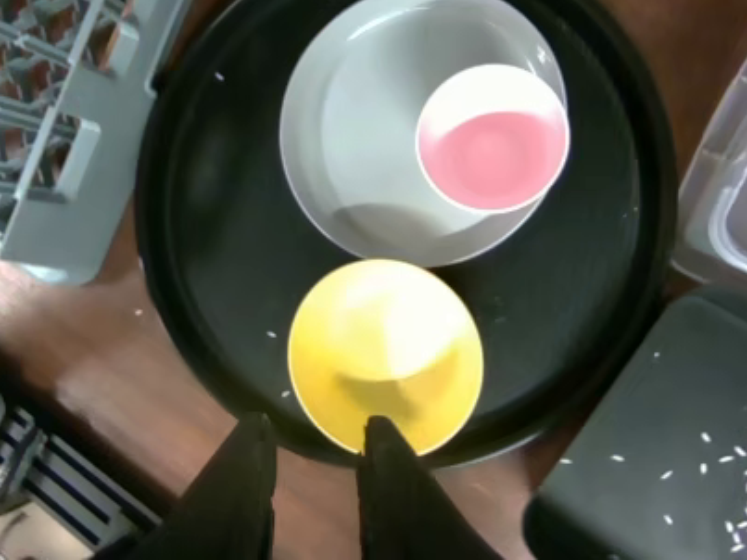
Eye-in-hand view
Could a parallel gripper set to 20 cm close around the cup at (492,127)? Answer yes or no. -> yes
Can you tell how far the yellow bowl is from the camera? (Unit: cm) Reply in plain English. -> I'd estimate 41 cm.
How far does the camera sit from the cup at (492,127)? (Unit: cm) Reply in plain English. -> It's 32 cm away.
